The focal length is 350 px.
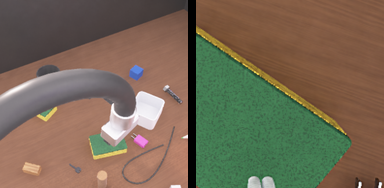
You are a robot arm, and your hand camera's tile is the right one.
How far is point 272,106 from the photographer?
0.634 ft

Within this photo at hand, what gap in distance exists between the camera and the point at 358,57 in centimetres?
22.8

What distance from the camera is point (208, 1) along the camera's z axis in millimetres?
204

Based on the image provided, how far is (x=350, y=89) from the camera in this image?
233 millimetres
